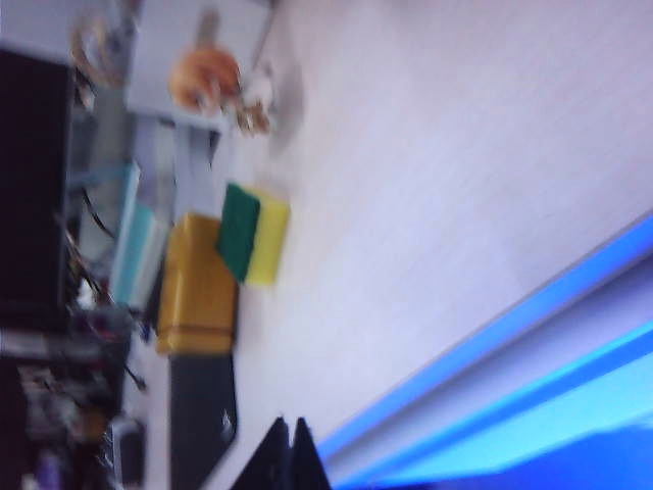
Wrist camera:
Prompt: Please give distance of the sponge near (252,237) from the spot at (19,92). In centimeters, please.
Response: 37.7 centimeters.

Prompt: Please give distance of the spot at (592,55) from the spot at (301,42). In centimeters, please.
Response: 29.3 centimeters.

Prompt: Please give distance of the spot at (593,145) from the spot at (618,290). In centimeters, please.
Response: 5.1 centimeters.

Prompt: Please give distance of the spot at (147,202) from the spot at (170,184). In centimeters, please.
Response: 4.3 centimeters.

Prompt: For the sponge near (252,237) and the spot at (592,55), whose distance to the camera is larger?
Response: The sponge near (252,237).

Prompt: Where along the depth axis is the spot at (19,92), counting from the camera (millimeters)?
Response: 537 millimeters.

